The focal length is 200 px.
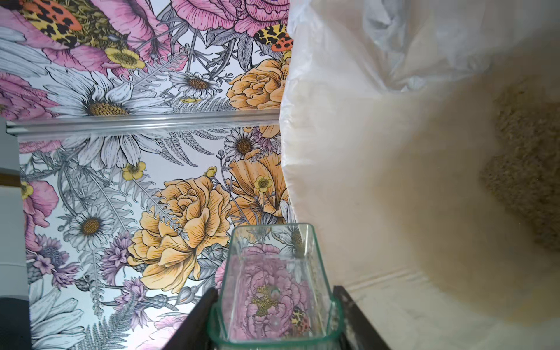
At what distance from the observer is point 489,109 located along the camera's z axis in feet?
0.694

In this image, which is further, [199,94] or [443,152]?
[199,94]

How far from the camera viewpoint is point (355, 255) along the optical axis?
201mm

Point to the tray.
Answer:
(274, 284)

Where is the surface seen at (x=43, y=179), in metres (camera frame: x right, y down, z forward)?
(-0.676, -0.011, 0.571)

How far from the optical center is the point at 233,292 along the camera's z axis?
0.325 ft

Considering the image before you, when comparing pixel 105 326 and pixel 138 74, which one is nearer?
pixel 138 74

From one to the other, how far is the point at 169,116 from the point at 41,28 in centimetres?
31.8

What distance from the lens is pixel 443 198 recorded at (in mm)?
236

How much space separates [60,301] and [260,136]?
0.744 m

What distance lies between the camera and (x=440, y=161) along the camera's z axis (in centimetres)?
23.8

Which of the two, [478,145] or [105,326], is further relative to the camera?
[105,326]

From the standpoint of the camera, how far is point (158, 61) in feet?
1.362

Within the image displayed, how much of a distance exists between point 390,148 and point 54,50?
0.589m

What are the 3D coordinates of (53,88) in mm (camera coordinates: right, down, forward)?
(-508, -203, 450)

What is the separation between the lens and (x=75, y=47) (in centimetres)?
35.9

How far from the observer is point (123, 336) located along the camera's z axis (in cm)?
57.1

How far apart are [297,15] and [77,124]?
74.1 centimetres
